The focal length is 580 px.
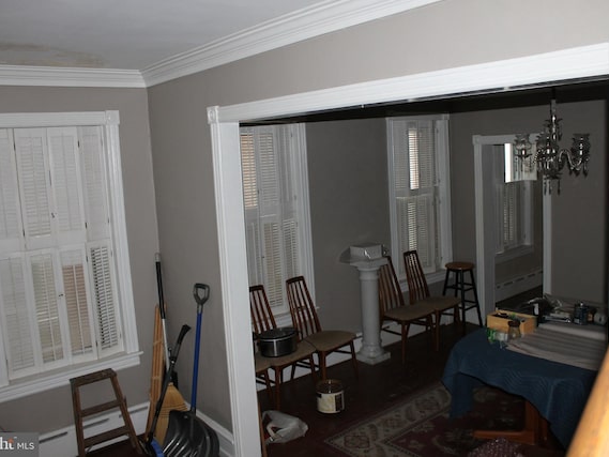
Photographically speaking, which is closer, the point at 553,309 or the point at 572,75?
the point at 572,75

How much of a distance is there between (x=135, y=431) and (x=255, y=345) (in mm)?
1263

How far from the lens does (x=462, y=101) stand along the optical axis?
6.89 metres

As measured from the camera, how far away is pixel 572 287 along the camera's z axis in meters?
6.15

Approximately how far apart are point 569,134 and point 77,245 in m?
4.86

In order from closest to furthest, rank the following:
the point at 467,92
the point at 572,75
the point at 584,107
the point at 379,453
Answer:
1. the point at 572,75
2. the point at 467,92
3. the point at 379,453
4. the point at 584,107

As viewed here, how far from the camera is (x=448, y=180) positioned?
7.27 metres

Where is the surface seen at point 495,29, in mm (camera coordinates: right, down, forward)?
(732, -765, 2229)

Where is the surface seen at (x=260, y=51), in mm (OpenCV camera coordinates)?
(-259, -1041, 3427)

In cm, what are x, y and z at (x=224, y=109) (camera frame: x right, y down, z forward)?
(-53, -78, 382)

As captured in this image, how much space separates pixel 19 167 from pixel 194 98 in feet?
4.56

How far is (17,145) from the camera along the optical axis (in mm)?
4252

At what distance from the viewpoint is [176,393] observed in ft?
15.3

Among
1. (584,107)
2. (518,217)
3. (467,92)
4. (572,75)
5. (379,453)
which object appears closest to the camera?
(572,75)

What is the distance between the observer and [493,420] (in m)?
4.82

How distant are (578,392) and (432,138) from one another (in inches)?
161

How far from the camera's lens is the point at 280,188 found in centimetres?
581

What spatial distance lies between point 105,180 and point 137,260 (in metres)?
0.70

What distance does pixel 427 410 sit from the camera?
505 cm

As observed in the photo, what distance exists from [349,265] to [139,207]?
247cm

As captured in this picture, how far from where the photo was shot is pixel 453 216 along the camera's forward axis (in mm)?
7351

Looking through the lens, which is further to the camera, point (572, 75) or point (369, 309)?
point (369, 309)

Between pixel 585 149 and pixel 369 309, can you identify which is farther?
pixel 369 309
